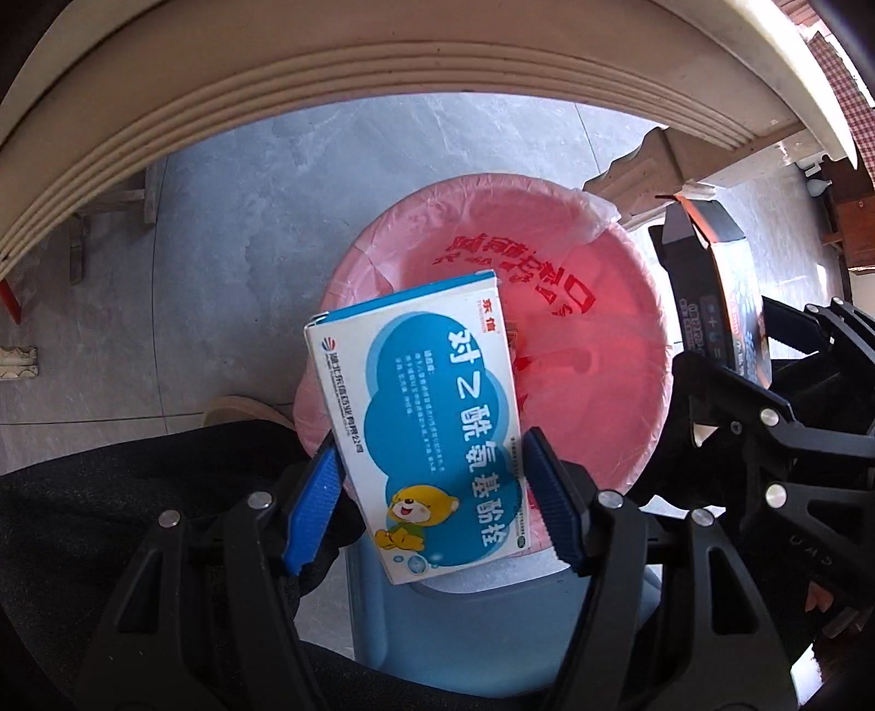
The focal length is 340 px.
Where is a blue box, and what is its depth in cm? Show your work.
Pixel: (420, 416)
Opposite edges: (340, 454), (518, 408)
Size in pixels = sqrt((518 - 340)^2 + (454 - 408)^2) = 184 px
Physical size ≈ 6.0 cm
Depth = focal length * physical size / size in pixels = 340 * 6.0 / 184 = 11.1 cm
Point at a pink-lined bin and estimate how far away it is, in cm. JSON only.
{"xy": [629, 350], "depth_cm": 25.2}
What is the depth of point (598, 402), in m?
0.286
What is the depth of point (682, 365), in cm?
10.5
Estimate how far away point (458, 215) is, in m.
0.219
